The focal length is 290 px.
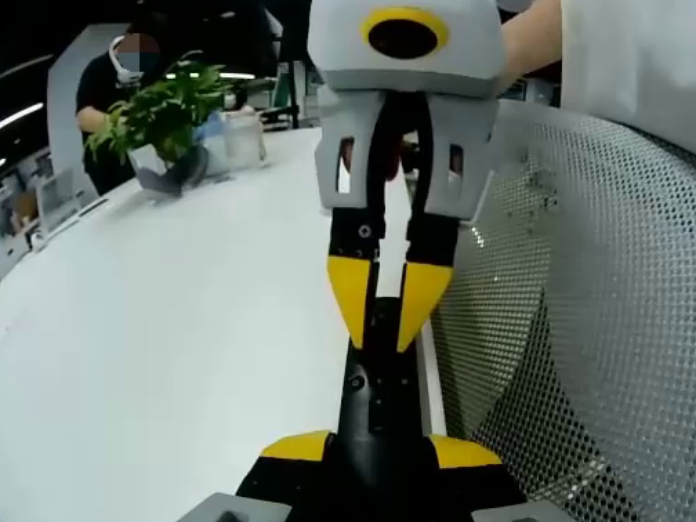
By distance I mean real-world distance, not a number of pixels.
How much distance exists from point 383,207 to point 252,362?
4.67 inches

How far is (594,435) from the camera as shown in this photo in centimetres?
9.0

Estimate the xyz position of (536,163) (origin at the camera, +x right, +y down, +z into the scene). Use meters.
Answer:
(0.137, -0.077, 0.177)

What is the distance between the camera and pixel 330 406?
0.137 metres

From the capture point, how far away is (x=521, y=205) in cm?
18.7

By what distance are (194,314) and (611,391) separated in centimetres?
28.2

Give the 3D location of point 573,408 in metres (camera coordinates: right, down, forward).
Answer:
(0.121, 0.078, 0.108)

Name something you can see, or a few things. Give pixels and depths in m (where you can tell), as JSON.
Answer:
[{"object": "potted plant", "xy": [159, 115]}, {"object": "white table", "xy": [160, 348], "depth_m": 0.176}, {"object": "slim black remote control", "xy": [380, 405], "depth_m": 0.106}]

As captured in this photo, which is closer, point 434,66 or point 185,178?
point 434,66

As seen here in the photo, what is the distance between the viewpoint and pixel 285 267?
0.255 meters

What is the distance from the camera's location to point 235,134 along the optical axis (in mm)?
569

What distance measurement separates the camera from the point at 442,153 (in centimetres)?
11.3

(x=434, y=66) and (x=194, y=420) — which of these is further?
(x=194, y=420)

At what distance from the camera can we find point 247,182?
1.714ft

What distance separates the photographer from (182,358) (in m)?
0.168

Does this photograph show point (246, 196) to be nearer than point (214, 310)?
No

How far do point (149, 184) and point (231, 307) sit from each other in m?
0.443

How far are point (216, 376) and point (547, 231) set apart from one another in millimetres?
231
